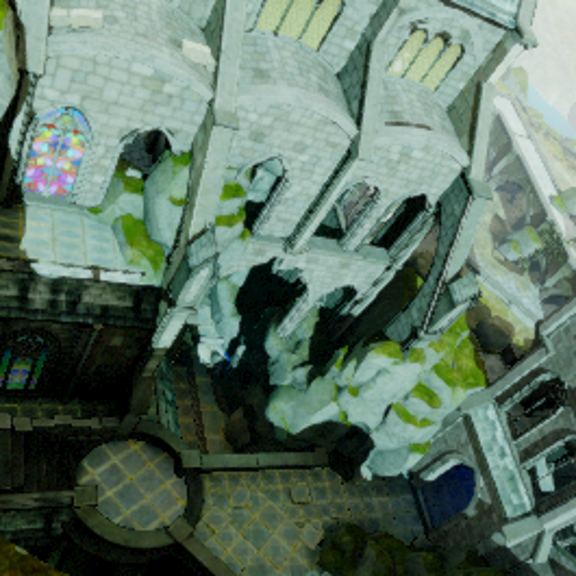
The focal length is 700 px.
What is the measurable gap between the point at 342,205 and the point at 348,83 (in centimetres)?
1194

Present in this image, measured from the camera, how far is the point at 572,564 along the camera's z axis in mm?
29601

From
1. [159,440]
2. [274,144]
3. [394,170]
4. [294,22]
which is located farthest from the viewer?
[294,22]

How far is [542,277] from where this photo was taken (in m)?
63.8

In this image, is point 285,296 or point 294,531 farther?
point 285,296

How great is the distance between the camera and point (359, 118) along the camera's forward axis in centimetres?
2766

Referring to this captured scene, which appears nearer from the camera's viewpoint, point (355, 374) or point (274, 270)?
point (355, 374)

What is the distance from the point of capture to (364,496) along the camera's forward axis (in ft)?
120

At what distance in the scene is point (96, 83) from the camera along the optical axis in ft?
78.0

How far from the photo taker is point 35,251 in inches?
1028

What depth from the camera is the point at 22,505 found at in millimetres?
28472

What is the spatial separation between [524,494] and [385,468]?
7.65 meters

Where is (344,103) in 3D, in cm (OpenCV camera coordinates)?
(242, -724, 2834)

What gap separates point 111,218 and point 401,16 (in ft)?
43.7

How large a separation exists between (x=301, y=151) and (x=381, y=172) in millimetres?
3913

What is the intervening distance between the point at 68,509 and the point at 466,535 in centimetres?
1906

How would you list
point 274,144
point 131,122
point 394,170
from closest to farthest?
1. point 131,122
2. point 274,144
3. point 394,170

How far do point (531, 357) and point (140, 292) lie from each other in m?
18.1

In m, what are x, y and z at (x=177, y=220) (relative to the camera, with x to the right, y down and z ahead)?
(-3.98, -2.42, 27.21)

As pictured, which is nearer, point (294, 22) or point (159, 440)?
point (159, 440)

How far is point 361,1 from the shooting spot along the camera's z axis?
2695 cm

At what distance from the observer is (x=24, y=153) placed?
25.6 m

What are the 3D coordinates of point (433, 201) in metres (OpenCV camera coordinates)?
(6.77, -3.88, 31.54)
